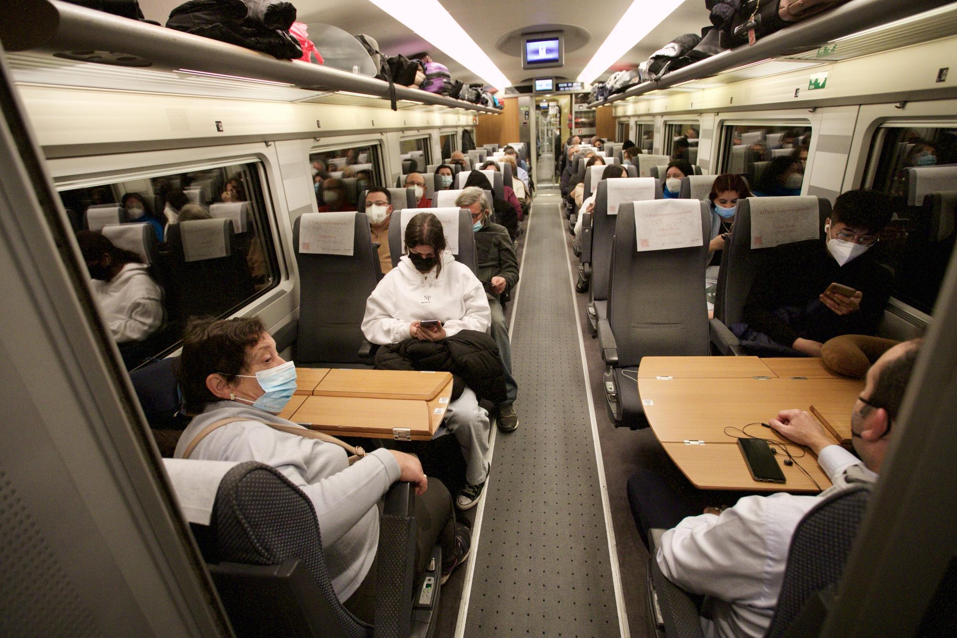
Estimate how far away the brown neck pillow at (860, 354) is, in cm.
188.3
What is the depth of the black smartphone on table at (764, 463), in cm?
146.5
